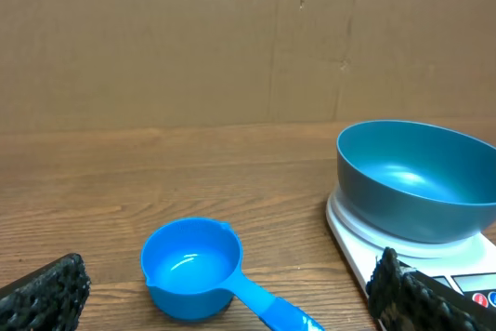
L/R of the blue bowl located at (428, 178) w.r.t. gripper: Right.
the small blue scoop located at (192, 269) horizontal side vs hand: Left.
the white scale located at (494, 274) in-plane end effector correction: 0.241 m right, 0.141 m down.
TCP to the white scale located at (494, 274) along tool axis: 0.133 m.
